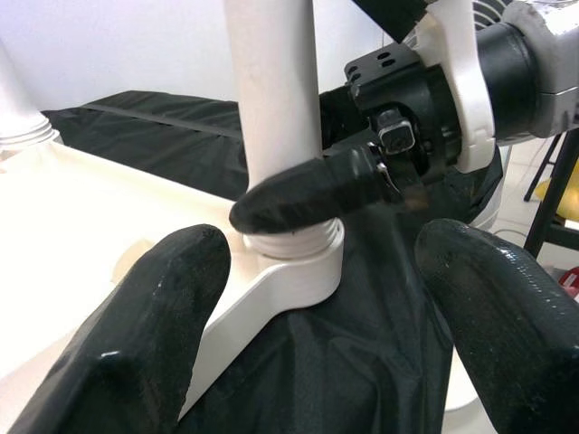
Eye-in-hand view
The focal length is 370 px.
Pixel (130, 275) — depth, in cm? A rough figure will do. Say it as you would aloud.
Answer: Seven centimetres
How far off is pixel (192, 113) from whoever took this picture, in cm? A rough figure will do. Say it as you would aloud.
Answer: Forty-four centimetres
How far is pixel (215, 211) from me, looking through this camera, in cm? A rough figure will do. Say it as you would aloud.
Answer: Twenty-one centimetres
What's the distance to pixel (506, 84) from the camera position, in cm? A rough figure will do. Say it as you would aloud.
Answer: Thirteen centimetres
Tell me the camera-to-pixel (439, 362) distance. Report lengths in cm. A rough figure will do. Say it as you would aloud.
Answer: Sixteen centimetres
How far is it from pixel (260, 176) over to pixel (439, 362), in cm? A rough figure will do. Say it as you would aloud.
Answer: Eleven centimetres
